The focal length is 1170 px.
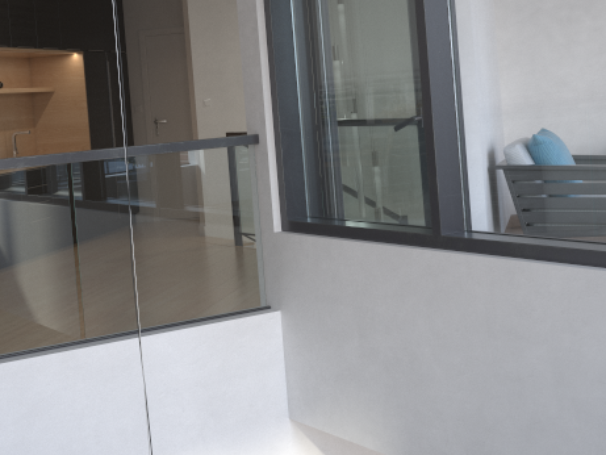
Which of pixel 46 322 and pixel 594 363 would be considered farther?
pixel 46 322

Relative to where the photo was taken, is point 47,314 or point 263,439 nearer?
point 47,314

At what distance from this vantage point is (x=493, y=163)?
15.4 ft

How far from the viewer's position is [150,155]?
5.65 metres

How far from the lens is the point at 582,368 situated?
166 inches

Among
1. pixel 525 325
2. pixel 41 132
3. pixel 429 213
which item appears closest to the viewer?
pixel 525 325

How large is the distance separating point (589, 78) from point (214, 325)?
2377 millimetres

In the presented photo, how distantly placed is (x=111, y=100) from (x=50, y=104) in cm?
74

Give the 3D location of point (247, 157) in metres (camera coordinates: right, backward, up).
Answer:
(-0.28, -5.94, 0.36)

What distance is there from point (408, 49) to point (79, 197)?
1687 mm

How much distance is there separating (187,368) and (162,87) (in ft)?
24.6

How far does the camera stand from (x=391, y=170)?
5.30 meters

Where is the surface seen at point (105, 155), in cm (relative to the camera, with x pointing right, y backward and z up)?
(-94, -550, 34)

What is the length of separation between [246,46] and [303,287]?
126cm

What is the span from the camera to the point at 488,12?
461cm

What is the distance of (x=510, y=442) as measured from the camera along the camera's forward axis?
459 cm

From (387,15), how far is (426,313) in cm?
133

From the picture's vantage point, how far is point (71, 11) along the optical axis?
37.5ft

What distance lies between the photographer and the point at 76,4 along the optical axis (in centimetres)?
1157

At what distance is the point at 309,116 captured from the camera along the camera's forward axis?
5821mm

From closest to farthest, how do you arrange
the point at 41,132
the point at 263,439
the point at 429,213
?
1. the point at 429,213
2. the point at 263,439
3. the point at 41,132

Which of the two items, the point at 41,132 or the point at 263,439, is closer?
the point at 263,439

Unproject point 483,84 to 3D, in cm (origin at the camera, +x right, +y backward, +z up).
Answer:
(73, -469, 58)
